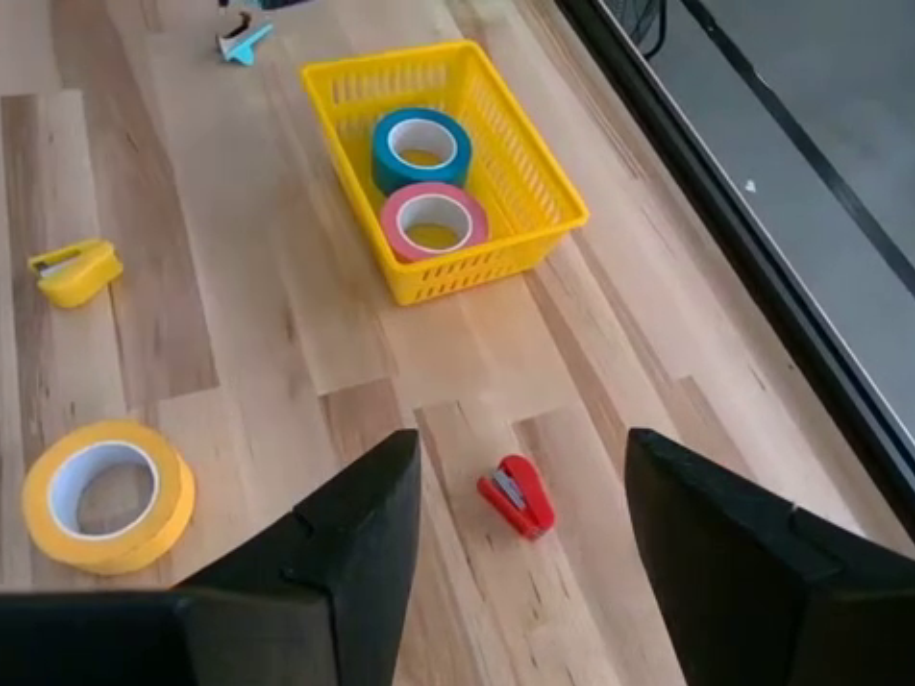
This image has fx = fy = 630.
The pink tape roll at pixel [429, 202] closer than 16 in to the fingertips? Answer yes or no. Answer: yes
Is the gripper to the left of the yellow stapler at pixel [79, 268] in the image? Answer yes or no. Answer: no
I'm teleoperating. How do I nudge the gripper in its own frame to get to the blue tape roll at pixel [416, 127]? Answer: left by 2 in, then up by 2 in, then forward by 12 in
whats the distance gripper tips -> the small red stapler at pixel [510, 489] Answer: around 8 in
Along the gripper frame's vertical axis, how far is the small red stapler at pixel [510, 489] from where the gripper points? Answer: down by 4 in
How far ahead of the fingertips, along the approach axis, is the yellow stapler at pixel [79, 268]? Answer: around 8 in
